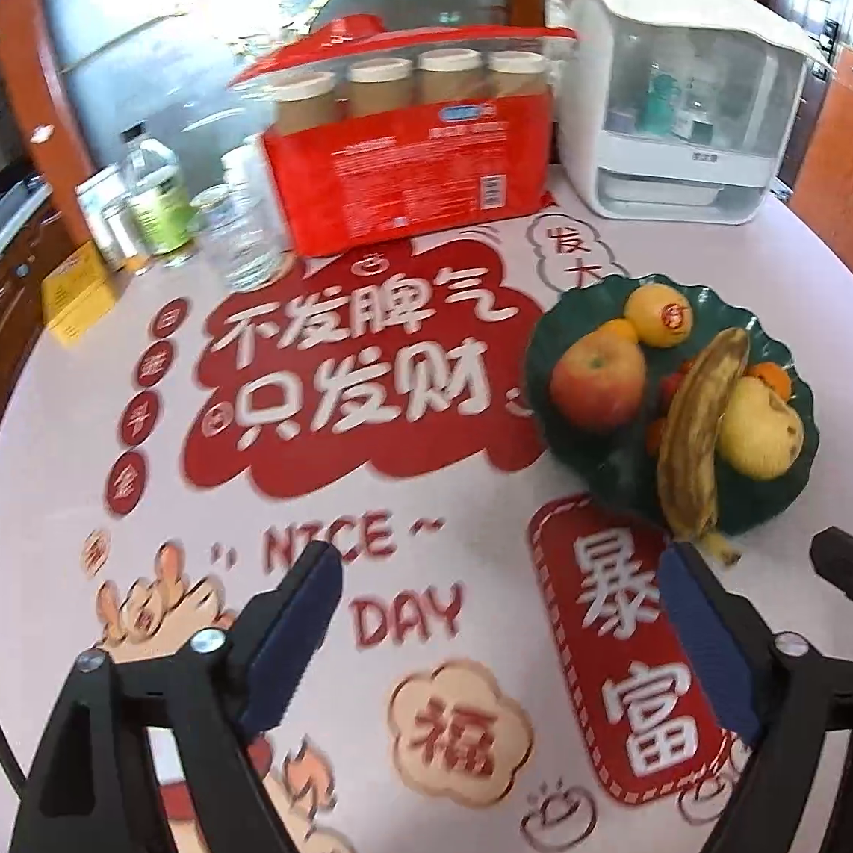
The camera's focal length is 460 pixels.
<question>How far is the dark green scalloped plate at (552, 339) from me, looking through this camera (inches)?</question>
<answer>13.6in.</answer>
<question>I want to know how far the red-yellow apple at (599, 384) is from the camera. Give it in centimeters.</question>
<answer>Somewhere near 28.4cm.</answer>
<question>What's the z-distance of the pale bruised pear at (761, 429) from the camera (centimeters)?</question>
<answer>The depth is 26.1cm.</answer>
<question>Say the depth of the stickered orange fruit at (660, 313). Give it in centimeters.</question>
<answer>The stickered orange fruit at (660, 313) sits about 32.9cm away.</answer>
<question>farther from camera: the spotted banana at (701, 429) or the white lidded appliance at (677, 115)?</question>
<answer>The white lidded appliance is farther.</answer>
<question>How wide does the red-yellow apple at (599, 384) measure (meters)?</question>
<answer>Just about 0.068m.</answer>
